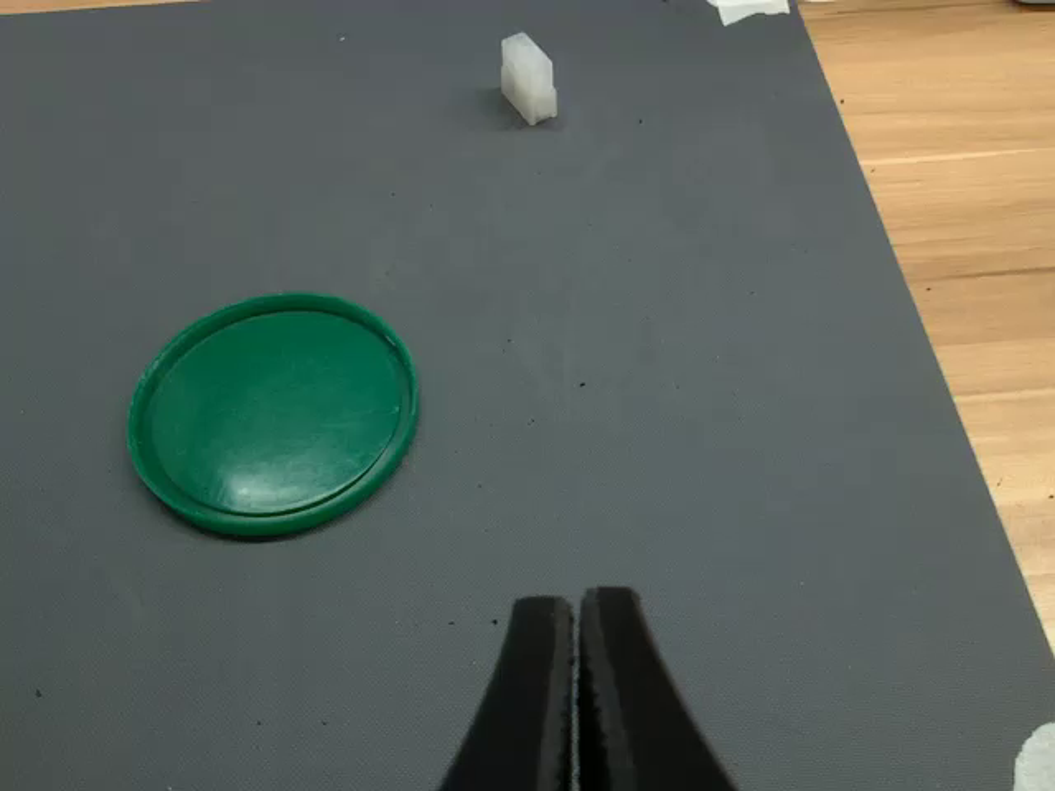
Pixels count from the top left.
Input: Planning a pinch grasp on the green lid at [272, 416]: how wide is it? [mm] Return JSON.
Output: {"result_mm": 85}
